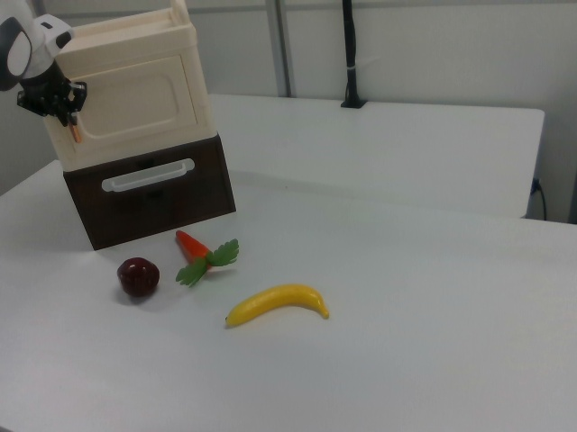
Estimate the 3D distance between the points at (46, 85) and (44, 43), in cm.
8.1
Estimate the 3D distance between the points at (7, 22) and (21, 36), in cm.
2.6
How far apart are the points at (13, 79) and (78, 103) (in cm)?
23.3
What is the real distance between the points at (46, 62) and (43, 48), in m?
0.03
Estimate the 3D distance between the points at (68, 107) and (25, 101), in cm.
7.5
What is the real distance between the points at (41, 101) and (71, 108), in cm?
6.2
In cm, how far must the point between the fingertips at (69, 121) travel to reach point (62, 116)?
2.4
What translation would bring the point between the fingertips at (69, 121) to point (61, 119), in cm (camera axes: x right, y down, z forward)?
-0.5, -0.1, -2.8
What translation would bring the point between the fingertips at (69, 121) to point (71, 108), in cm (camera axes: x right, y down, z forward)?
2.2, -1.9, -4.5
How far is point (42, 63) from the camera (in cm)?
92.7
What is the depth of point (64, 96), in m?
1.03
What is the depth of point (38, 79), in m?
0.95
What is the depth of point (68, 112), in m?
1.08
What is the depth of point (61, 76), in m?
1.00
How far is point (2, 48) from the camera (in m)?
0.79
